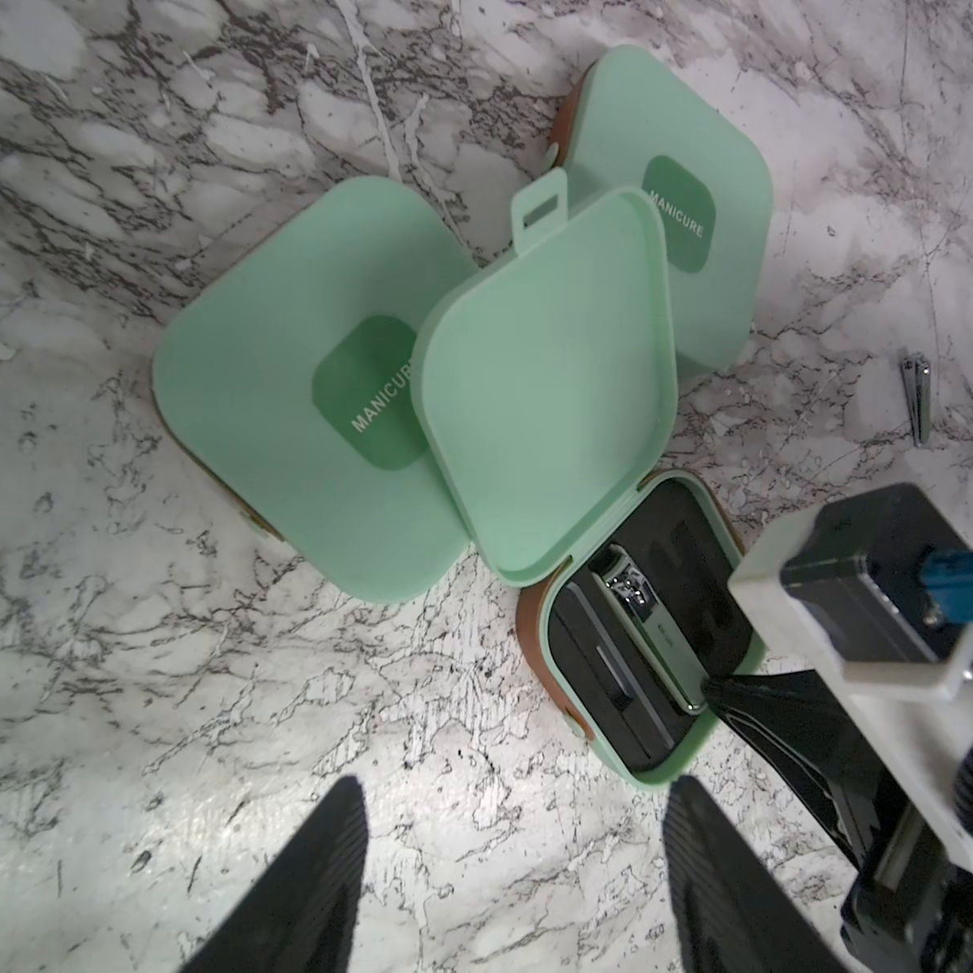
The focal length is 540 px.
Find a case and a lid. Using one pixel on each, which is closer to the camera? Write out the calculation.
Case: at (637, 133), depth ~ 21.8 cm
Lid: at (546, 383), depth ~ 17.7 cm
Compare the depths: 17.7 < 21.8
Answer: lid
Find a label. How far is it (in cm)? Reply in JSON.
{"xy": [680, 197], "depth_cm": 22.7}
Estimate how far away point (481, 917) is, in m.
0.213
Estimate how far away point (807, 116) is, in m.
0.305
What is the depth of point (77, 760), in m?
0.158
